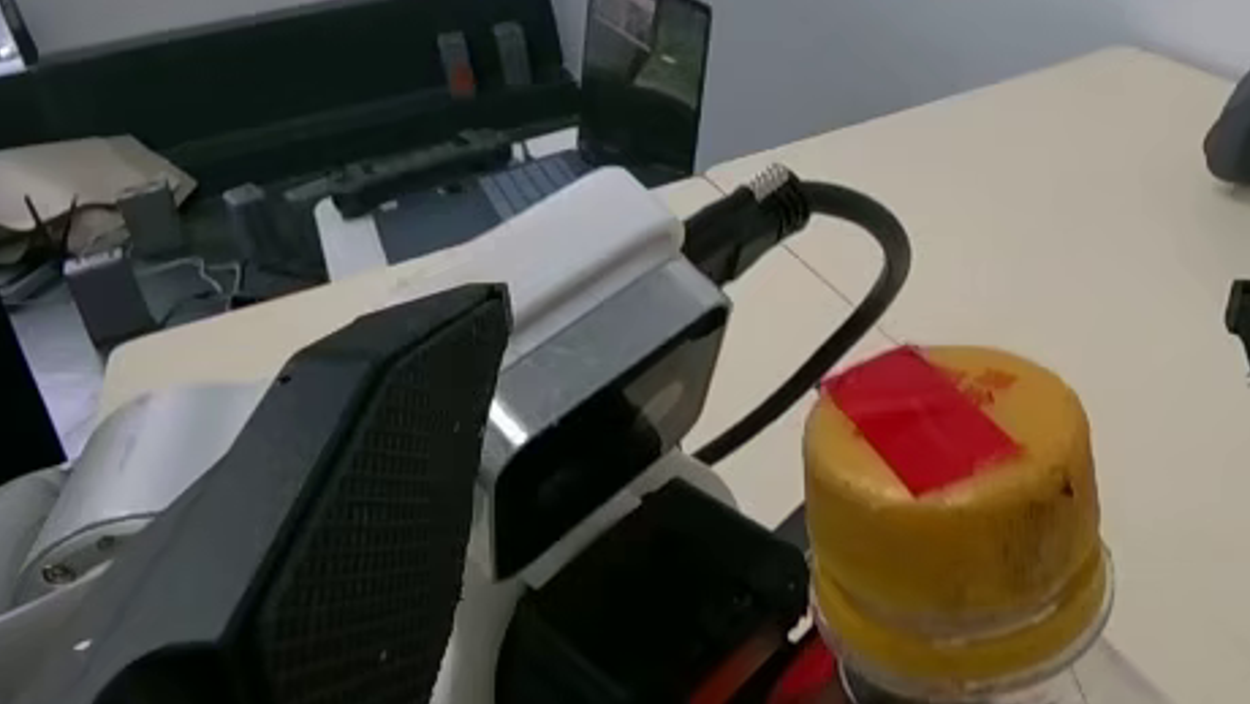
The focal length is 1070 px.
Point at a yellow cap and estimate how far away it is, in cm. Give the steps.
Location: (960, 583)
Edges: (810, 535), (1096, 499)
Apparent size = sqrt((1096 - 810)^2 + (535 - 499)^2) = 288 px
Actual size ≈ 2.6 cm
Distance = focal length * actual size / apparent size = 1070 * 2.6 / 288 = 9.7 cm
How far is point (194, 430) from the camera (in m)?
0.245
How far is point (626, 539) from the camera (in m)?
0.182
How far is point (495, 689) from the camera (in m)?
0.174
